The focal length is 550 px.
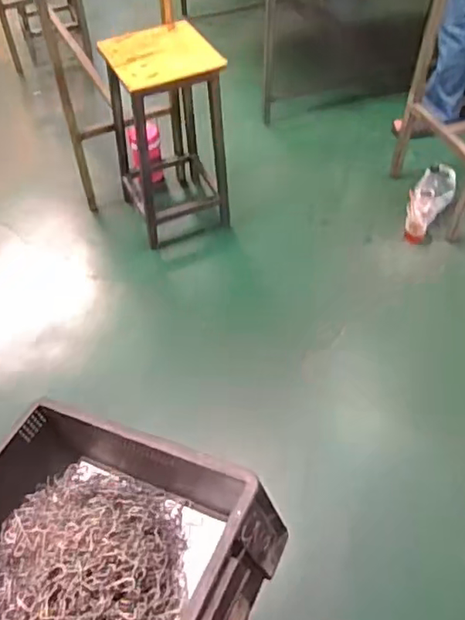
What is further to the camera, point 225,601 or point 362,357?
point 362,357

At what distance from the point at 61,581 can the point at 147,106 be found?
182.3 centimetres

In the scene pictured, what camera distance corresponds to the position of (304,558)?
147.8 centimetres

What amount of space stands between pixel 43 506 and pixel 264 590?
0.99m

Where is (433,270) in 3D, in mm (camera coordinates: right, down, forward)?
(705, -144, 1955)

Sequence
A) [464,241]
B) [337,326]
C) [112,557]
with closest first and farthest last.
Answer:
[112,557], [337,326], [464,241]

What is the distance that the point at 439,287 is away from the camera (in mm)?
1891

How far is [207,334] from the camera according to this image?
71.51 inches

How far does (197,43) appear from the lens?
65.23 inches

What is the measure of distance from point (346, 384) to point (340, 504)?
352 millimetres

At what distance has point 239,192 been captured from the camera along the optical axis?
2212 mm

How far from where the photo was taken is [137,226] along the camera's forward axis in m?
2.13

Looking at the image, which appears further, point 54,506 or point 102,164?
point 102,164

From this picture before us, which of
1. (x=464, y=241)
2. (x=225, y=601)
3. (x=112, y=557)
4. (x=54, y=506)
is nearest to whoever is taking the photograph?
(x=225, y=601)

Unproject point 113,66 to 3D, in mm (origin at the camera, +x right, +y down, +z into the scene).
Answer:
(-351, -721, 1570)

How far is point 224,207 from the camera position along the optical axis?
2030 millimetres

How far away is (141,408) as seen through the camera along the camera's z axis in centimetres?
167.9

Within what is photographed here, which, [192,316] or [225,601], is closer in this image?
[225,601]

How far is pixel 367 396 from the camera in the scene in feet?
5.44

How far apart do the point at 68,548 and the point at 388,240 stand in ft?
5.64

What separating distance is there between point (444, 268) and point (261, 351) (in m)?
0.73

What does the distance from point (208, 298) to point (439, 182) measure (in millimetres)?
934

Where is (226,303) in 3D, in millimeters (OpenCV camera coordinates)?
(-22, -28, 1886)
